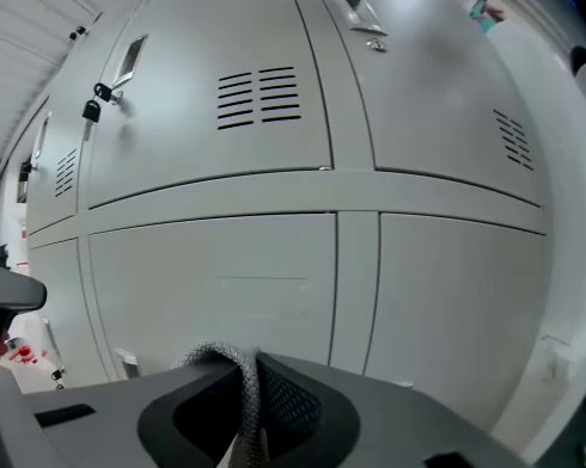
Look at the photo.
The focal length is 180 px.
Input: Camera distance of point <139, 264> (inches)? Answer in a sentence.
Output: Relative to the camera, point <139, 264> sits at a depth of 5.0 in.
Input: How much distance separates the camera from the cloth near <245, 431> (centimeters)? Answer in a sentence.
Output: From the viewpoint of this photo, the cloth near <245, 431> is 6.4 cm away.
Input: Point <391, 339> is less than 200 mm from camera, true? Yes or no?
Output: Yes
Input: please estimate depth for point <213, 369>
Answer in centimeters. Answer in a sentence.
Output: The range from the camera to point <213, 369> is 6.8 cm.
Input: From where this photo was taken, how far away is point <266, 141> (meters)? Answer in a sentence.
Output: The estimated depth of point <266, 141> from the camera is 0.130 m.
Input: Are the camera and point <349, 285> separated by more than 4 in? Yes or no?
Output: Yes
